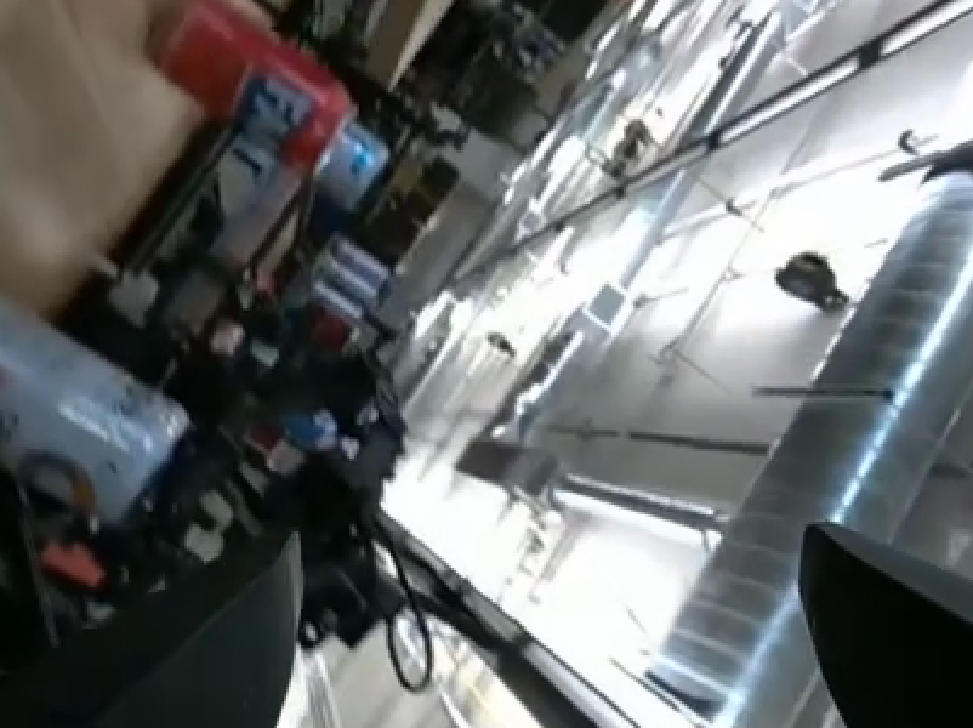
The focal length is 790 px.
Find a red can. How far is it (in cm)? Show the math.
Location: (251, 76)
Opposite edges: (222, 120), (277, 40)
Size in the image = √((277 − 222)² + (120 − 40)²) = 97 px
True size ≈ 6.0 cm
Distance = focal length × true size / size in the image = 790 × 6.0 / 97 = 48.9 cm
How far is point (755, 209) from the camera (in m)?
3.90
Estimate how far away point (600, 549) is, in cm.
363.7
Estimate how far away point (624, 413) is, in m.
4.10
